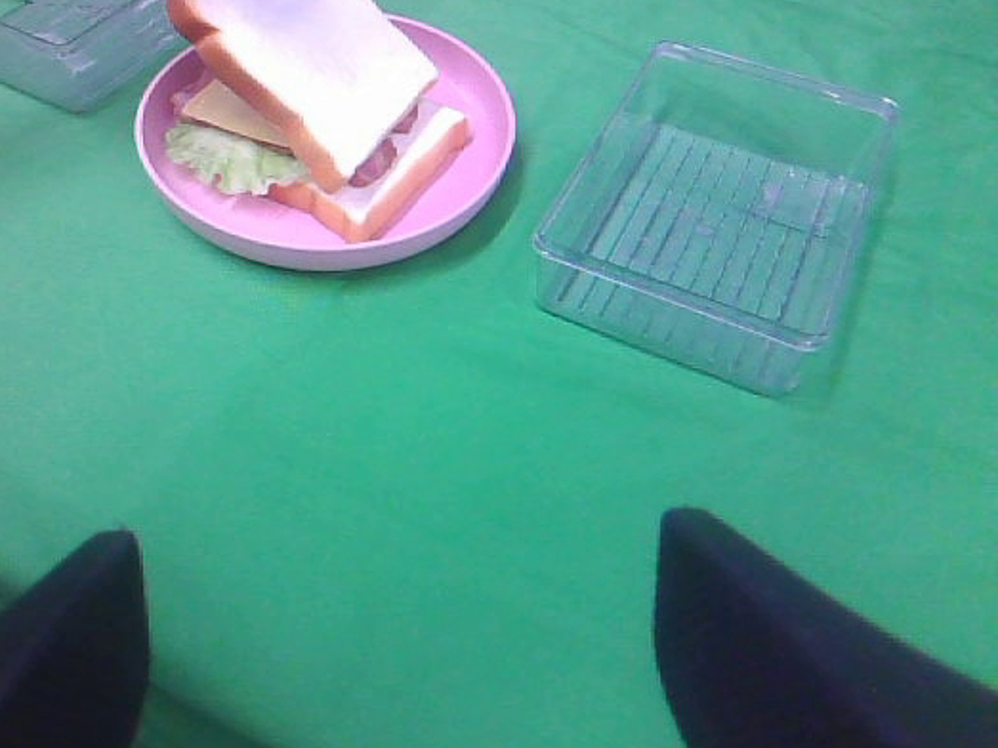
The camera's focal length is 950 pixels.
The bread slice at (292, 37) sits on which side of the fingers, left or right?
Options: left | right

left

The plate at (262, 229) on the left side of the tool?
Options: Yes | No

Yes

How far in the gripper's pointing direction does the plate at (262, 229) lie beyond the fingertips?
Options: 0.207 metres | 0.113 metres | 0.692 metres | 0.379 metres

0.379 metres

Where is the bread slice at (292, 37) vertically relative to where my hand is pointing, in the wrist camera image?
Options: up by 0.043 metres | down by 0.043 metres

up by 0.043 metres

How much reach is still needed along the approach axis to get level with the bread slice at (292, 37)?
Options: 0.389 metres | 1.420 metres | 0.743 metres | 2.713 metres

0.389 metres

